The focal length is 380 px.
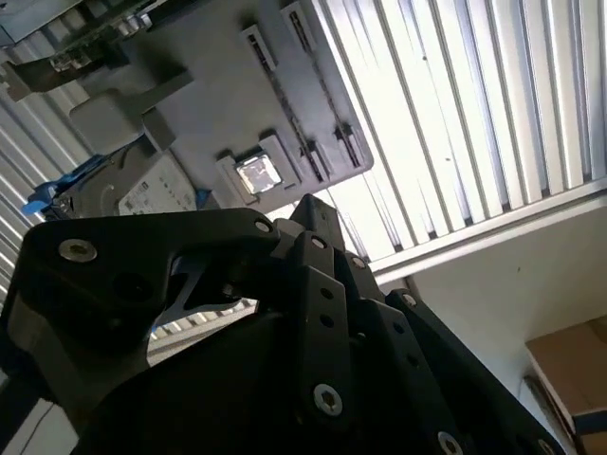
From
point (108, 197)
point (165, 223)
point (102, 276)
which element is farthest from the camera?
point (108, 197)

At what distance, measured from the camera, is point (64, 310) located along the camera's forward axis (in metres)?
0.066

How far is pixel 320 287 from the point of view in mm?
91

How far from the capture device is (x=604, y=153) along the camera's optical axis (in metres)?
0.360

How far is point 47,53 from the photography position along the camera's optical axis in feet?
1.050

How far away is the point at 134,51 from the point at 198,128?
0.080 meters

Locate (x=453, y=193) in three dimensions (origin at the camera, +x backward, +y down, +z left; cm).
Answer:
(-38.5, -3.4, -15.6)

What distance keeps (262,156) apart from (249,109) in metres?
0.043

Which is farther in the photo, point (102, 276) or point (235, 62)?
point (235, 62)

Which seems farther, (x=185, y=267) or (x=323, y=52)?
(x=323, y=52)

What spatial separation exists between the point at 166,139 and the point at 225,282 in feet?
0.868

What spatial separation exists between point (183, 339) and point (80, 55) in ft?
1.198

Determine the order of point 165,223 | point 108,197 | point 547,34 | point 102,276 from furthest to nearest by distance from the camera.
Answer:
point 547,34 → point 108,197 → point 165,223 → point 102,276

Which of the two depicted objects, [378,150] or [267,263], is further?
[378,150]

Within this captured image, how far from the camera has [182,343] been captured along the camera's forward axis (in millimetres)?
503

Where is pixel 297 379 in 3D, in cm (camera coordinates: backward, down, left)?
(-6.4, 2.6, 0.1)

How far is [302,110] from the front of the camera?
0.334m

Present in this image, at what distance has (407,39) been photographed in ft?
1.019

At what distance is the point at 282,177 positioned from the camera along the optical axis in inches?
14.17

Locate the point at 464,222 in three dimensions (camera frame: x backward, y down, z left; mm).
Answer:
(-403, -5, -174)

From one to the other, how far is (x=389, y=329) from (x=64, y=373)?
0.216 feet

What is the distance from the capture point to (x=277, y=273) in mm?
110

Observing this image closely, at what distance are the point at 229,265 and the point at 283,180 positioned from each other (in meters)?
0.263
